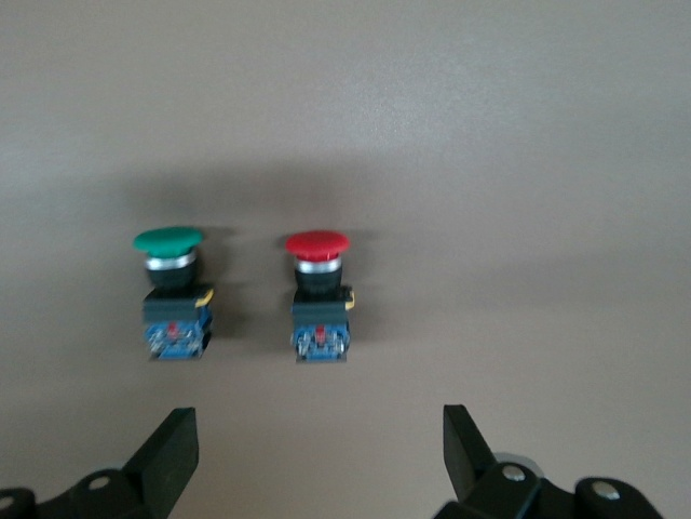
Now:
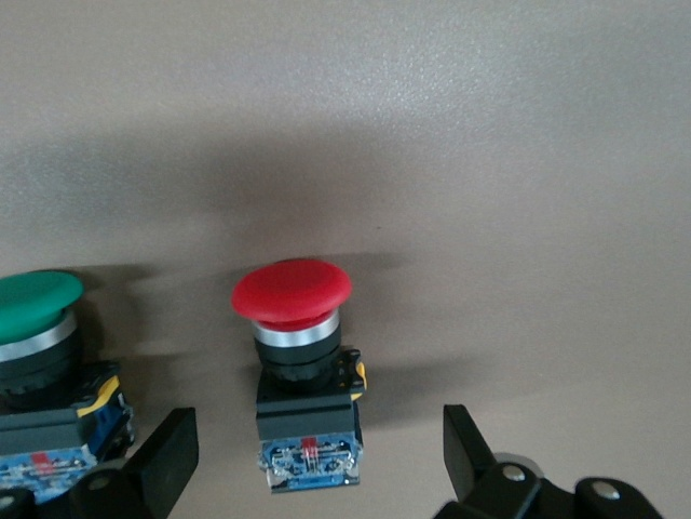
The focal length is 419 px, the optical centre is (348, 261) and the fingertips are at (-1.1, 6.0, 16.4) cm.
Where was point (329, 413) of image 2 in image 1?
[332, 312]
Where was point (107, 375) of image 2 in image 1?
[207, 288]
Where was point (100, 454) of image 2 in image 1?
[202, 331]
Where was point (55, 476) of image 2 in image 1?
[178, 340]
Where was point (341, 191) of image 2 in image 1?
[348, 193]
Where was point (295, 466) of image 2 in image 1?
[311, 346]
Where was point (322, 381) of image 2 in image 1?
[330, 295]
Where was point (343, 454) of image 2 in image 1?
[338, 341]
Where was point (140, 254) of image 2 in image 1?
[232, 222]
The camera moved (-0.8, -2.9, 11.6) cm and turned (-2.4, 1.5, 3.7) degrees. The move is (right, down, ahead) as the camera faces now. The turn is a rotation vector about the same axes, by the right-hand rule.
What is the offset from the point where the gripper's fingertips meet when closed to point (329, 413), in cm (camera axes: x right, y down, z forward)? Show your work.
Match in image 1: (332, 312)
Lens distortion: small
Corrected for the turn = (332, 312) rotated by (2.4, -1.5, -3.7) degrees = (324, 296)
Shift in y = 296 - 413 = -117 px
Pixels from centre = 296 - 261 = 35 px
Depth = (focal length * move down - pixels from centre * move ahead) / shift = (419 * (-2.9) - 35 * 11.6) / (-117) = (-1215.1 - 406) / (-117) = -1621.1 / (-117) = 13.9 cm
Right of the camera = (x - centre x) * depth / focal length = (329 - 348) * 13.9 / 419 = -0.6 cm
Down from the camera = (y - centre y) * depth / focal length = (413 - 261) * 13.9 / 419 = 5.0 cm
Offset = (right, down, depth) - fingertips = (-0.6, 5.0, 13.9) - (-1.1, 6.0, 16.4) = (0.5, -1.0, -2.5) cm
Would the fingertips close on that exact spot? maybe
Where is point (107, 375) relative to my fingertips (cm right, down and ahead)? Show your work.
Match in image 1: (207, 288)
Lens distortion: small
Corrected for the turn = (207, 288) rotated by (2.4, -1.5, -3.7) degrees = (197, 280)
Shift in y = 280 - 375 = -95 px
Pixels from centre = 280 - 261 = 19 px
Depth = (focal length * move down - pixels from centre * move ahead) / shift = (419 * (-2.9) - 19 * 11.6) / (-95) = (-1215.1 - 220.4) / (-95) = -1435.5 / (-95) = 15.1 cm
Right of the camera = (x - centre x) * depth / focal length = (107 - 348) * 15.1 / 419 = -8.7 cm
Down from the camera = (y - centre y) * depth / focal length = (375 - 261) * 15.1 / 419 = 4.1 cm
Offset = (right, down, depth) - fingertips = (-8.7, 4.1, 15.1) - (-1.1, 6.0, 16.4) = (-7.6, -1.9, -1.3) cm
Would the fingertips close on that exact spot? no
